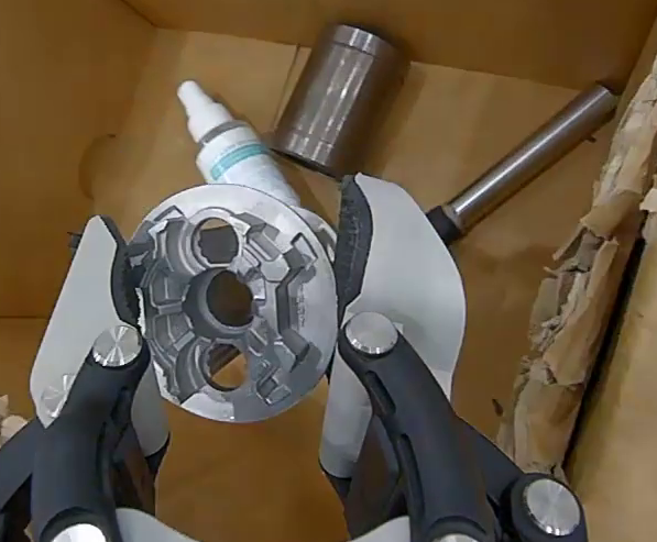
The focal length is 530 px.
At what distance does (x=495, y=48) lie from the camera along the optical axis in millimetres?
242

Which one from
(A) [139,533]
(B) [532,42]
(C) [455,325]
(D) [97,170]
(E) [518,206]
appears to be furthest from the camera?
(D) [97,170]

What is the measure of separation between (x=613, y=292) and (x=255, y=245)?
0.076 m

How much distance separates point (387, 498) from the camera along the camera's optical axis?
0.077 meters

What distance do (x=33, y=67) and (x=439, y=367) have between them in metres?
0.305

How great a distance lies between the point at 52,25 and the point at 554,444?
0.328 meters

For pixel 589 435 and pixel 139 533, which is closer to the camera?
pixel 139 533

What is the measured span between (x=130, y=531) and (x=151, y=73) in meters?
0.348

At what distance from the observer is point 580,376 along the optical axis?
0.376ft

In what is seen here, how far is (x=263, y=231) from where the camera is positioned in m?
0.113

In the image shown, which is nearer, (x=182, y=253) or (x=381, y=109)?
(x=182, y=253)

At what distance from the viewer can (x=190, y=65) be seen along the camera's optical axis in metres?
0.340

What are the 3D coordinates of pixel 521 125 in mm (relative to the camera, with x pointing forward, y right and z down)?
(265, 94, -72)

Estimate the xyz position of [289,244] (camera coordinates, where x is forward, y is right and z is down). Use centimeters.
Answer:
(11.4, -1.0, -0.5)

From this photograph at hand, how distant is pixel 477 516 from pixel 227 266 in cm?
6.9

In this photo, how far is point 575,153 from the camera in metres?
0.249

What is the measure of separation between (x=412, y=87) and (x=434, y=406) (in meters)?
0.240

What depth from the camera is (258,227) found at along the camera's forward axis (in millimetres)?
113

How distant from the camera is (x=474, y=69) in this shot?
0.271 m

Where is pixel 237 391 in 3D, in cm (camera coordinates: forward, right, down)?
(12.3, -2.2, 2.7)

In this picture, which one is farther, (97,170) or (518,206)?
(97,170)

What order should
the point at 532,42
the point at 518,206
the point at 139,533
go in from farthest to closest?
the point at 518,206, the point at 532,42, the point at 139,533

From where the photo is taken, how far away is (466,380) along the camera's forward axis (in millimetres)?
264
